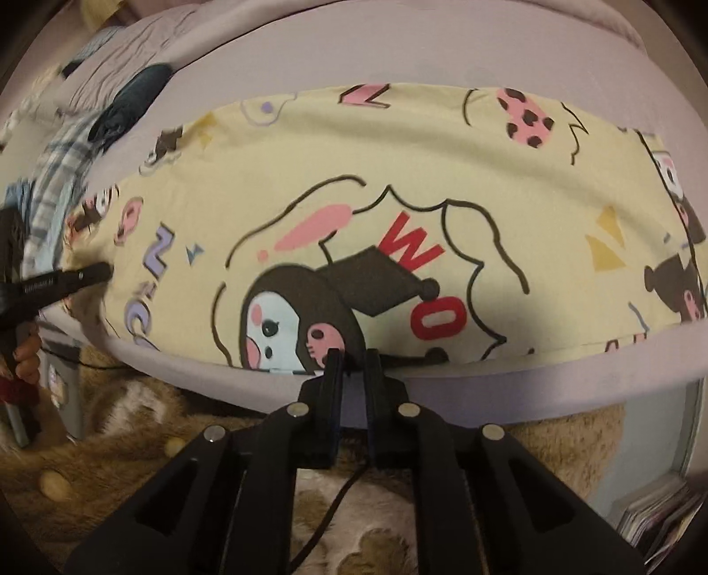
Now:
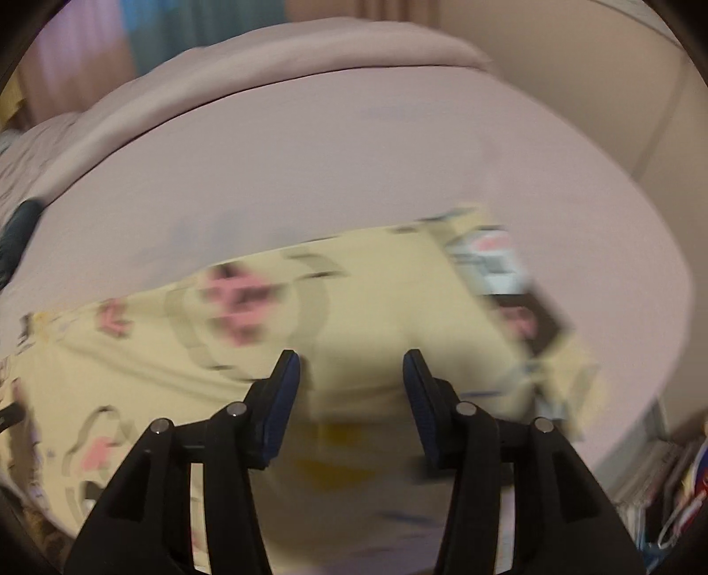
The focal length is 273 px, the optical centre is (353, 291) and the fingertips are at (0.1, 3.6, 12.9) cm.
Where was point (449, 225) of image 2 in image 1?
[645, 141]
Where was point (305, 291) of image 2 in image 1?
[579, 135]
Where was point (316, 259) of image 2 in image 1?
[579, 119]
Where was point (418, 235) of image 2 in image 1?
[632, 138]
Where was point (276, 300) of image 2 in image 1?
[556, 131]
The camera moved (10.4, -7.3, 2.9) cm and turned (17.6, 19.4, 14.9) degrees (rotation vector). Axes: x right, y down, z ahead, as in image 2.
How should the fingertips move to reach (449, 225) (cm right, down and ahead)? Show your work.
In image 1: (645, 141)
Lens distortion: too large to triangulate
Depth by eye: about 15.9 cm
Right of the camera: about 6.0 cm
Down from the camera: about -4.1 cm
From the fingertips = (right, down, depth) - fingertips = (6.0, -4.1, 15.9) - (0.1, 3.6, 12.9) = (5.9, -7.7, 3.0) cm
If I closed now, would that point be between the fingertips? no
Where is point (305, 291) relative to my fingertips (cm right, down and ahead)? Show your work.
In image 1: (579, 135)
Lens distortion: too large to triangulate
Depth by eye: about 13.8 cm
Right of the camera = (x - centre x) * depth / focal length = (305 - 353) * 13.8 / 273 = -2.4 cm
Down from the camera = (y - centre y) * depth / focal length = (291 - 291) * 13.8 / 273 = 0.0 cm
From the fingertips = (right, down, depth) - fingertips = (-2.4, 0.0, 13.8) - (0.1, 3.6, 12.9) = (-2.5, -3.6, 0.9) cm
If I closed now, would that point be between the fingertips? no
